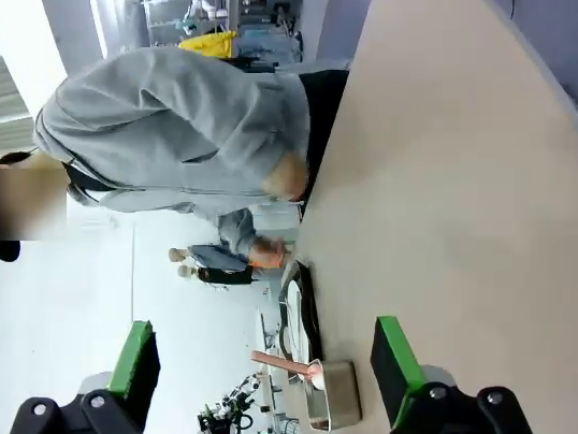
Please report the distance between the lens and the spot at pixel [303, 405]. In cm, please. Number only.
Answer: 102.5
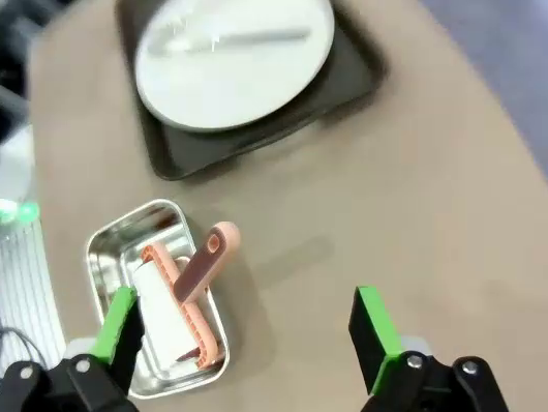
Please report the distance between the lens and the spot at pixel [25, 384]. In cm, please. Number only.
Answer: 7.2
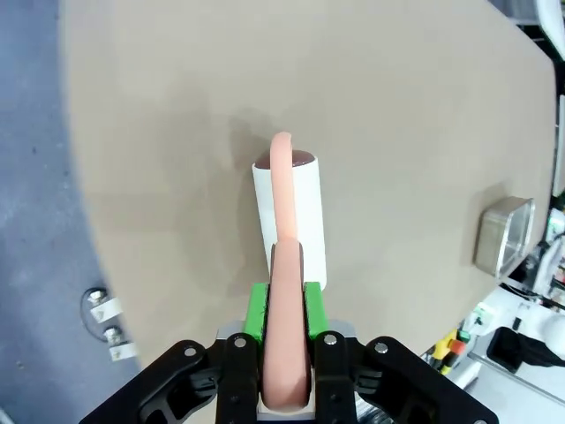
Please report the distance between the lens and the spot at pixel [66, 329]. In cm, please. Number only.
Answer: 82.9
